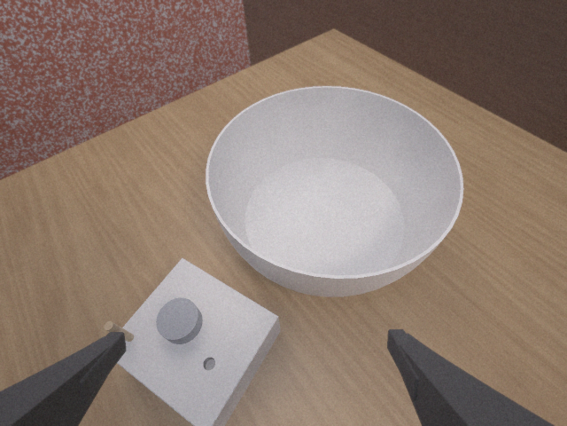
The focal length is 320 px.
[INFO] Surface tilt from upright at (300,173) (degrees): 90 deg
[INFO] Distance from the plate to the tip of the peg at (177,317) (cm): 1 cm
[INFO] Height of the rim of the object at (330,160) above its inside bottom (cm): 6 cm
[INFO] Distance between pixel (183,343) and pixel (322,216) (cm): 14 cm
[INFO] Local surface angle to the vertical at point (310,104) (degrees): 3 deg
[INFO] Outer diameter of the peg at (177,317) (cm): 2 cm
